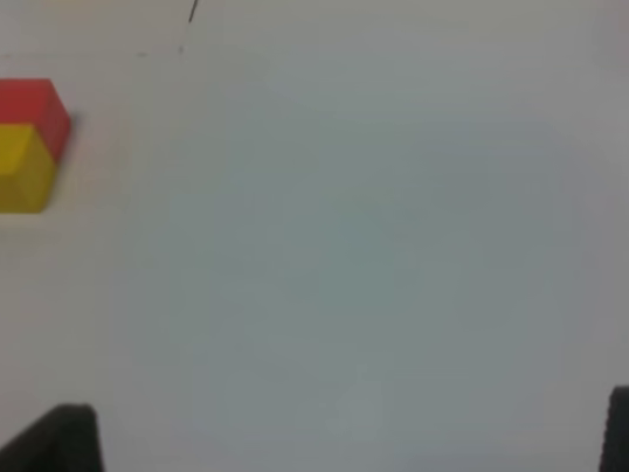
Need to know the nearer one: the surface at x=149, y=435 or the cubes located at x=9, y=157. The surface at x=149, y=435.
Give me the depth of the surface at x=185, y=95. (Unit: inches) 20.0 inches.
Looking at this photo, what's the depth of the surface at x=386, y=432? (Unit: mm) 353 millimeters.
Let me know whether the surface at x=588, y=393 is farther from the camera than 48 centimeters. No.
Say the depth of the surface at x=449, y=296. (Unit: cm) 39.8 centimeters.
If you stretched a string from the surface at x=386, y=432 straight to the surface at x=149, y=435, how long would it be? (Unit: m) 0.119 meters.
